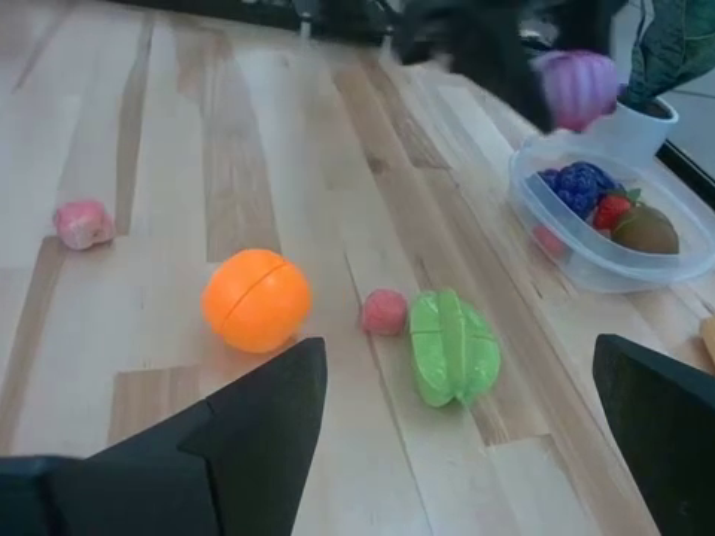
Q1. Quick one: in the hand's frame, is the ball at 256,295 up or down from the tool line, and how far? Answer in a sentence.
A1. The gripper should go 3.6 centimetres down.

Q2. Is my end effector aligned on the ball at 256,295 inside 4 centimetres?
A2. No.

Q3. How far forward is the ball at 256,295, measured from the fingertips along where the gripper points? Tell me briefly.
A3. Around 11.7 centimetres to go.

